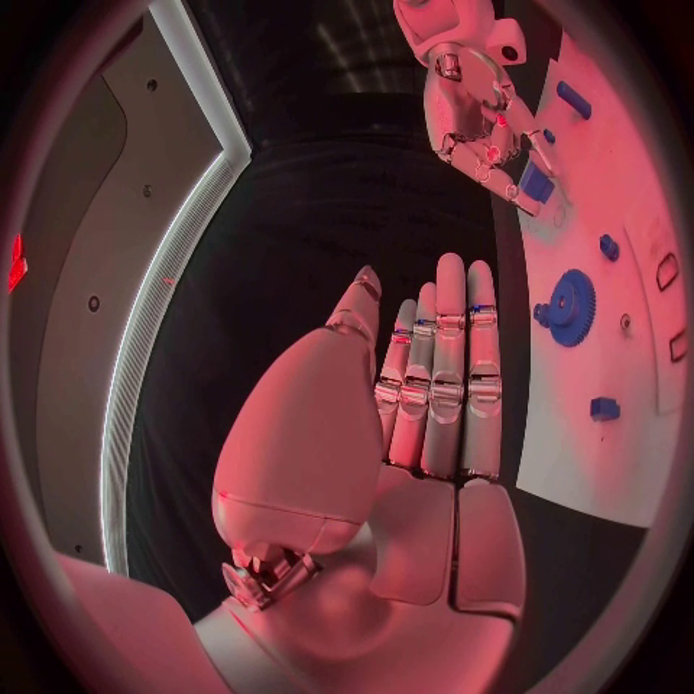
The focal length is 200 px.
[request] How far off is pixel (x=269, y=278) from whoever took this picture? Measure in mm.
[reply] 814 mm
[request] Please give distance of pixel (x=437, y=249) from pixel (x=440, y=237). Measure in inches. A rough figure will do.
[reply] 2 in
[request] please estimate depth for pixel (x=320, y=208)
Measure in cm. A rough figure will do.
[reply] 86 cm
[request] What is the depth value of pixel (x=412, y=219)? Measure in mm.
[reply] 754 mm
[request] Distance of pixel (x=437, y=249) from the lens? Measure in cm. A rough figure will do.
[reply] 70 cm
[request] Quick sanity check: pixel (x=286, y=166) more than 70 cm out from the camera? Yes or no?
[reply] yes
